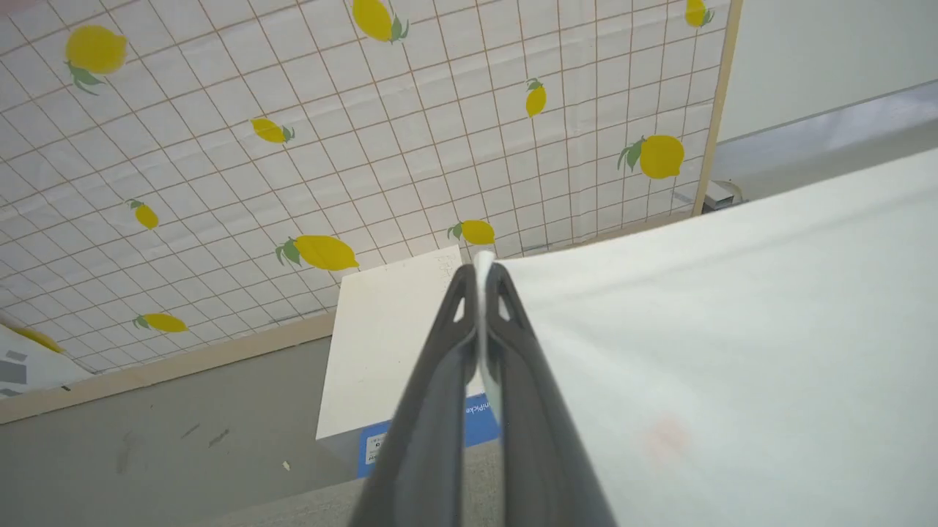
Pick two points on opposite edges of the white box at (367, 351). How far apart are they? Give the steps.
True span ≈ 31.4 cm
Endpoints: (326, 447), (407, 259)
Span in the image = √((407 - 326)² + (447 - 259)²) = 205 px
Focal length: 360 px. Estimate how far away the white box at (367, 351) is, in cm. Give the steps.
Distance = focal length × true span / span in the image = 360 × 31.4 / 205 = 55.1 cm
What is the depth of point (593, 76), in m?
0.510
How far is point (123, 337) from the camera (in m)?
0.667
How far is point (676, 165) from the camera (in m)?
0.626
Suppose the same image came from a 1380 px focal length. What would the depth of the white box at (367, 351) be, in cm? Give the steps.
Distance = focal length × true span / span in the image = 1380 × 31.4 / 205 = 211.4 cm
